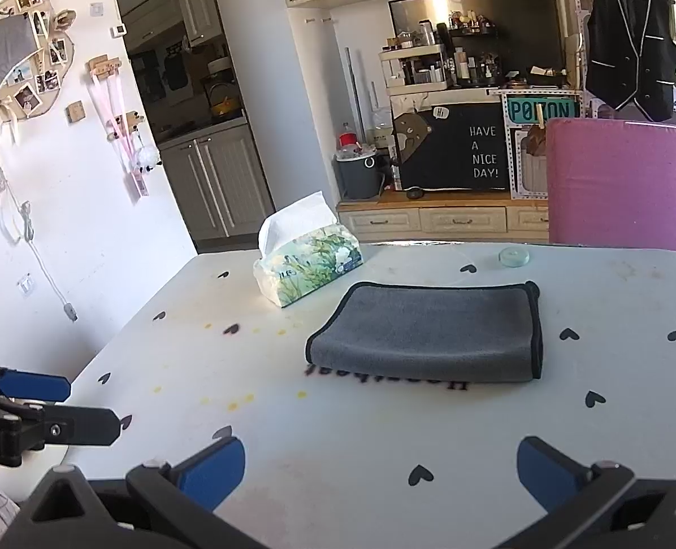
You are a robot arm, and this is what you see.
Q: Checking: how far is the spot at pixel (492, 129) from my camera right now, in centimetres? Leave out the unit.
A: 196.0
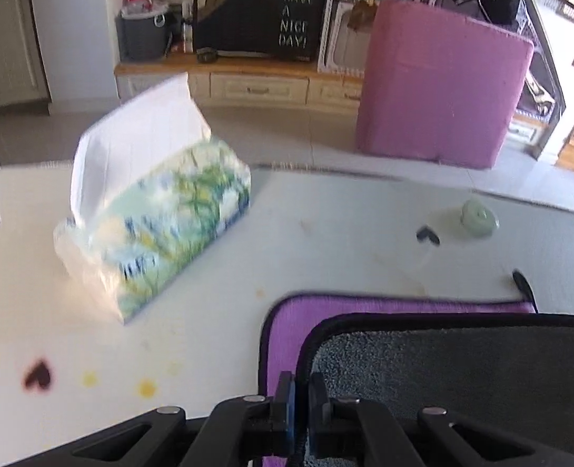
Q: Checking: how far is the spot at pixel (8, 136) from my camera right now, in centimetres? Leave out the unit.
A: 175.6
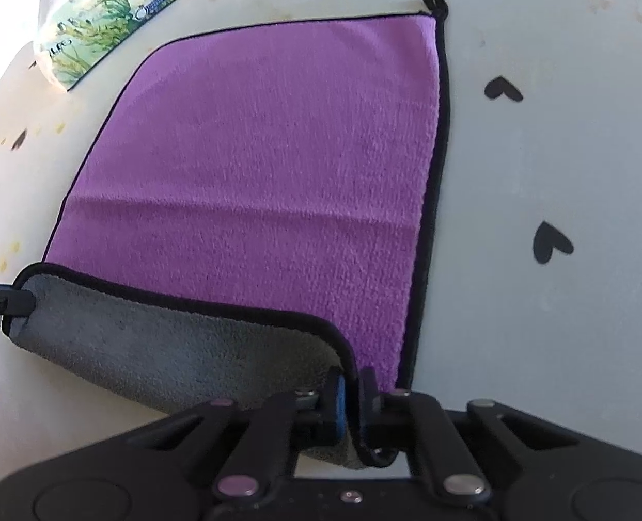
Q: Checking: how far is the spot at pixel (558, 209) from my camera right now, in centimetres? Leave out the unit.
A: 18.6
